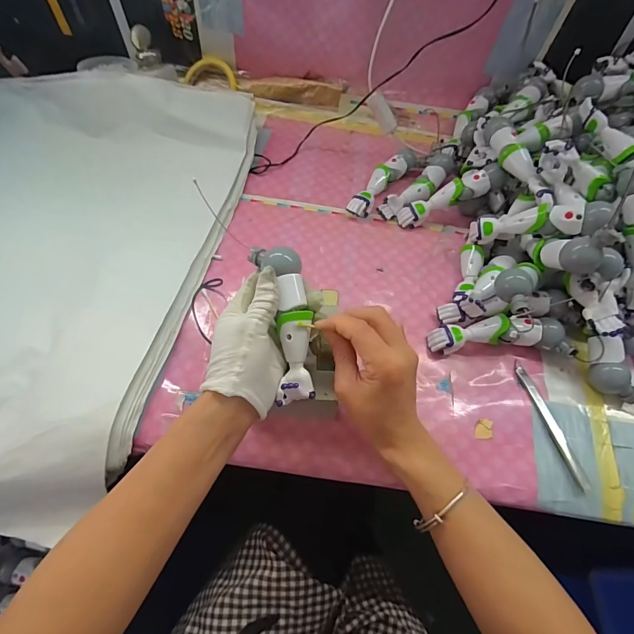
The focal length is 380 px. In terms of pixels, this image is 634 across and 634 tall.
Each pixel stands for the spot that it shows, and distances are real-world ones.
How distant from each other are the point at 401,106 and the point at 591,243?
42.9 cm

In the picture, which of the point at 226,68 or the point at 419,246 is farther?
the point at 226,68

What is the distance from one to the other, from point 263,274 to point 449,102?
1.777 ft

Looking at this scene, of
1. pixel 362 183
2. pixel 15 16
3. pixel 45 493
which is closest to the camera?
pixel 45 493

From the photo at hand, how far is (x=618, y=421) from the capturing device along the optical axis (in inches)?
15.40

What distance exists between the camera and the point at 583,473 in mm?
365

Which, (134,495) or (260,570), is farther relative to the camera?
(260,570)

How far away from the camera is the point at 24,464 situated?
1.205ft

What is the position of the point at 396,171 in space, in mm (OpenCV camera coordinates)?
(118, -214, 561)

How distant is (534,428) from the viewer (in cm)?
38.8

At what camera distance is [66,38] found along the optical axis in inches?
25.92

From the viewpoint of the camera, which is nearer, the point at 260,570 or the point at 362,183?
the point at 260,570

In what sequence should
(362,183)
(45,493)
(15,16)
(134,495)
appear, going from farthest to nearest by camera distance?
(15,16)
(362,183)
(45,493)
(134,495)

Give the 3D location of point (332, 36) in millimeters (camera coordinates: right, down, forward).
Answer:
(25, -436, 594)

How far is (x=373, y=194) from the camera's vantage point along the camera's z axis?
549 millimetres

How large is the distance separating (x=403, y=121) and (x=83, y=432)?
650 millimetres

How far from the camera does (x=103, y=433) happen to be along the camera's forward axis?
0.365m

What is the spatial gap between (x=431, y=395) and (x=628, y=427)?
0.197 metres

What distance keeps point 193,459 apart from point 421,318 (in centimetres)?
29.3

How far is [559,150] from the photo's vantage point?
0.425m

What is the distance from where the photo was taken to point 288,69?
25.39 inches

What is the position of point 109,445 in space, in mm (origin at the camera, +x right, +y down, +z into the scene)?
(-198, 123, 364)

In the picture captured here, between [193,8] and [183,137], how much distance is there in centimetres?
20.1
